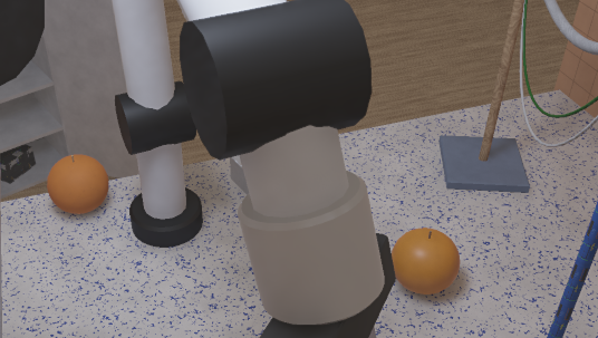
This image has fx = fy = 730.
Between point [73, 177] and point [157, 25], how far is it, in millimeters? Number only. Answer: 261
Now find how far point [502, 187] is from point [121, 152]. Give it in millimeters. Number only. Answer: 1481
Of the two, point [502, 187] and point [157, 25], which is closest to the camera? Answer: point [157, 25]
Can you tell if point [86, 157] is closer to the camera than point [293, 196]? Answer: No
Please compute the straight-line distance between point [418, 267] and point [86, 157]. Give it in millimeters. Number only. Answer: 454
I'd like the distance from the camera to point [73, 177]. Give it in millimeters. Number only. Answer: 932
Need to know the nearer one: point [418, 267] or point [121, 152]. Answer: point [418, 267]
